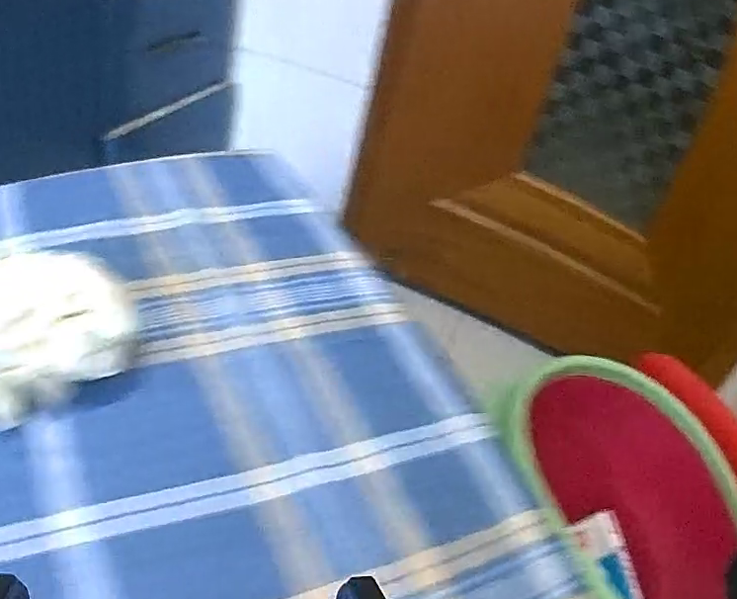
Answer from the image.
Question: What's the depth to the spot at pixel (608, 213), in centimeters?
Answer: 103.4 cm

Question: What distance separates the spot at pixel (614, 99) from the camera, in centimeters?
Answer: 92.3 cm

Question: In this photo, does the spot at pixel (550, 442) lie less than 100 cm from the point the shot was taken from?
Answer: Yes

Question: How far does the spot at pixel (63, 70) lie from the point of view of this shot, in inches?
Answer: 28.9 in

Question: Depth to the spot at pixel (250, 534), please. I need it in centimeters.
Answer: 18.1 cm

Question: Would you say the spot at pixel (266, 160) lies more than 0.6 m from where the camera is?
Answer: No

